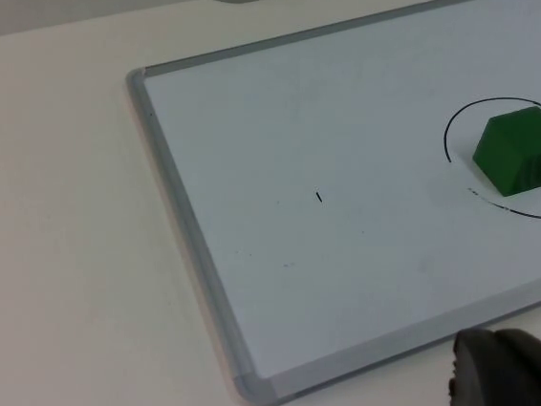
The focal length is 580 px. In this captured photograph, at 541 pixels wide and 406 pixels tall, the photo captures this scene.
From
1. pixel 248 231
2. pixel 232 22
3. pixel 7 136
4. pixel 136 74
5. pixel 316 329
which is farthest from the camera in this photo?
pixel 232 22

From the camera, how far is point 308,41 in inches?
26.13

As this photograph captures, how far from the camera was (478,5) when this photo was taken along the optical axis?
0.711 metres

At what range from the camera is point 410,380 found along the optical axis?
1.312 feet

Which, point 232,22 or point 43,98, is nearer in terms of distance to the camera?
point 43,98

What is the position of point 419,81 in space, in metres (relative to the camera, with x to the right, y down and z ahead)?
(0.154, -0.125, 0.613)

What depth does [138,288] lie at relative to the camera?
17.68 inches

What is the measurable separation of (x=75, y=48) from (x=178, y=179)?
0.247m

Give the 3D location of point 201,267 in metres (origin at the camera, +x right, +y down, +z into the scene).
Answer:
(-0.055, 0.050, 0.460)

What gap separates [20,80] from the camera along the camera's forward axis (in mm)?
623

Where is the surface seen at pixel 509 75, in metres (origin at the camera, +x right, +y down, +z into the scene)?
(0.248, -0.132, 0.619)

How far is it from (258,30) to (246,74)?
0.092 m

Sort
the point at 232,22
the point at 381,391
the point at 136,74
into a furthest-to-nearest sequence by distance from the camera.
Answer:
1. the point at 232,22
2. the point at 136,74
3. the point at 381,391

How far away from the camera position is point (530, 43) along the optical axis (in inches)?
25.90

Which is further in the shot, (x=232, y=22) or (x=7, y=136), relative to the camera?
(x=232, y=22)

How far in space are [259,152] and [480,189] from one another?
0.648 feet

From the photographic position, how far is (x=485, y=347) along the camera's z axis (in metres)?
0.108

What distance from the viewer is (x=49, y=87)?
61.6cm

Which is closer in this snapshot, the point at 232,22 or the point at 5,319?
the point at 5,319

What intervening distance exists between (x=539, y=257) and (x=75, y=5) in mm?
567

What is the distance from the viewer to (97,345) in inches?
16.41

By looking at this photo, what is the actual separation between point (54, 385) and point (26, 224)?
0.501 feet

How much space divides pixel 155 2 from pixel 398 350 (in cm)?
52.7
